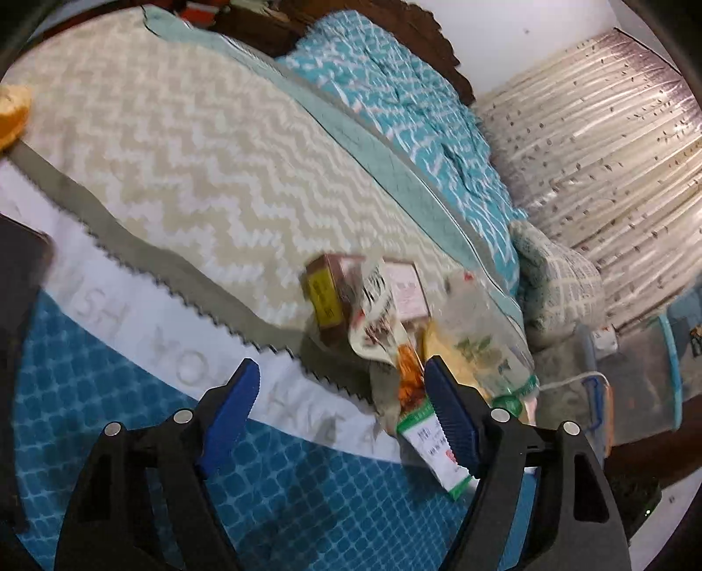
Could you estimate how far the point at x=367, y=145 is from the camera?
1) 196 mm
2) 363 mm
2)
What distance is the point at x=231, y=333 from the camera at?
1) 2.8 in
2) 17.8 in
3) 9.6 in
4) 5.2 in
4)
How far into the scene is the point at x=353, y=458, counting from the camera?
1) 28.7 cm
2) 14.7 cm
2)
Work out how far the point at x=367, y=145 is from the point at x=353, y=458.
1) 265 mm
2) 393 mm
2)
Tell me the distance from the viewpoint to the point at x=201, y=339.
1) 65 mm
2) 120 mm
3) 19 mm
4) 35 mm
2)
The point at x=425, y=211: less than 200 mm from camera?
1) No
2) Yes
1)
